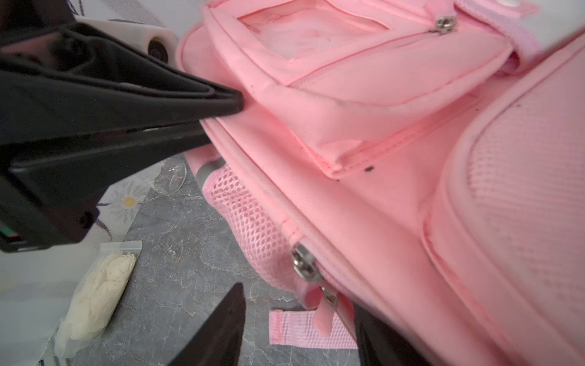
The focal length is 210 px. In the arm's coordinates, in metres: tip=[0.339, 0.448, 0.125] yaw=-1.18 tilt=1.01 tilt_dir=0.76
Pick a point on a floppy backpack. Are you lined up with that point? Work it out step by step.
Floppy backpack: pixel (395, 142)
Where the gripper would land if lowered vertically: (358, 292)
Gap right in the image ≈ 0.054 m
Gap up in the image ≈ 0.058 m
Image right, in the arm's axes = (cos(yaw), sin(yaw)) = (cos(-1.18), sin(-1.18)) = (0.381, -0.925)
Image up, in the arm's axes = (-sin(yaw), cos(yaw)) = (0.925, 0.381)
Move = gap right × image right + gap up × image up = 0.054 × (0.381, -0.925) + 0.058 × (0.925, 0.381) = (0.074, -0.028) m
New position = tip + move = (0.339, 0.448) + (0.074, -0.028) = (0.413, 0.420) m
Length of the move = √(0.074² + (-0.028)²) = 0.079 m
Lined up (within 0.02 m)? 0.079 ≥ 0.02, so no
